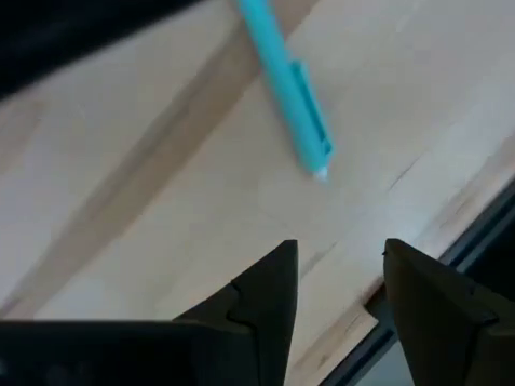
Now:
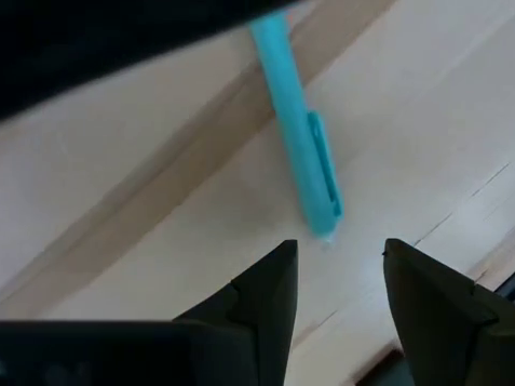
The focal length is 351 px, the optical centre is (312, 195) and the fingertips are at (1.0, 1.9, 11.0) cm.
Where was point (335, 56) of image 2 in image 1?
[307, 12]
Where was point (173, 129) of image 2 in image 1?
[179, 86]
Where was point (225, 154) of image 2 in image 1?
[225, 104]
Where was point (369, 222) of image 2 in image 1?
[357, 156]
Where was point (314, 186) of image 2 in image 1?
[304, 129]
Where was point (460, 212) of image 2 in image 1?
[439, 143]
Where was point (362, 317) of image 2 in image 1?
[360, 248]
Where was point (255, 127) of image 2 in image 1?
[248, 78]
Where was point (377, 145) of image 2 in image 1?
[356, 87]
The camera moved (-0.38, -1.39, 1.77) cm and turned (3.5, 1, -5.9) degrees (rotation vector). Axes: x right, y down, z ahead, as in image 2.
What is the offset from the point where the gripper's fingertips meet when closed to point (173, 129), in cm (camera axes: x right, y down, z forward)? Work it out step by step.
Match in image 1: (179, 86)
Lens distortion: small
Without the rotation = (179, 86) rotated by (-3.5, -1, 5.9) degrees = (185, 95)
Parallax in y = 95 - 129 = -34 px
Pixels from centre = 95 - 195 = -100 px
Depth = (focal length · move down - pixels from centre · move ahead) / parallax = (351 · (-1.39) - (-100) · 1.77) / (-34) = (-487.89 - (-177)) / (-34) = -310.89 / (-34) = 9.1 cm
Right of the camera = (x - centre x) · depth / focal length = (173 - 312) · 9.1 / 351 = -3.6 cm
Down from the camera = (y - centre y) · depth / focal length = (129 - 195) · 9.1 / 351 = -1.7 cm
Offset = (right, down, depth) - fingertips = (-3.6, -1.7, 9.1) - (1.0, 1.9, 11.0) = (-4.6, -3.6, -1.9) cm
Between the fingers? no
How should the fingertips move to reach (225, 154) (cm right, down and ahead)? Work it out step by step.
Match in image 1: (225, 104)
Lens distortion: small
Without the rotation = (225, 104) rotated by (-3.5, -1, 5.9) degrees = (228, 118)
Parallax in y = 118 - 154 = -36 px
Pixels from centre = 118 - 195 = -77 px
Depth = (focal length · move down - pixels from centre · move ahead) / parallax = (351 · (-1.39) - (-77) · 1.77) / (-36) = (-487.89 - (-136.29)) / (-36) = -351.6 / (-36) = 9.8 cm
Right of the camera = (x - centre x) · depth / focal length = (225 - 312) · 9.8 / 351 = -2.4 cm
Down from the camera = (y - centre y) · depth / focal length = (154 - 195) · 9.8 / 351 = -1.1 cm
Offset = (right, down, depth) - fingertips = (-2.4, -1.1, 9.8) - (1.0, 1.9, 11.0) = (-3.4, -3.0, -1.2) cm
Between the fingers? no
